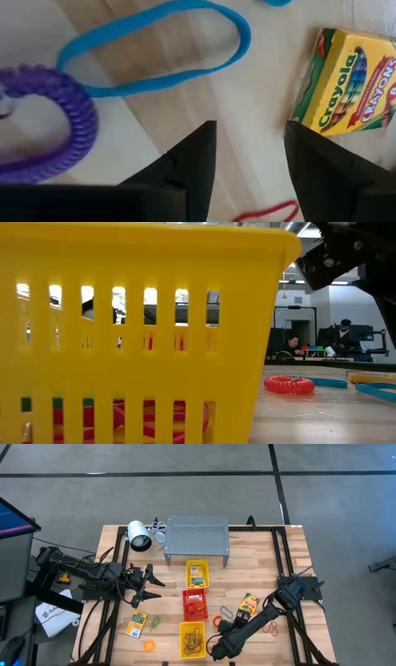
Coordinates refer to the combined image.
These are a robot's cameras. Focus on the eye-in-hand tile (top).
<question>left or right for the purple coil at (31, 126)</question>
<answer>Left for the purple coil at (31, 126).</answer>
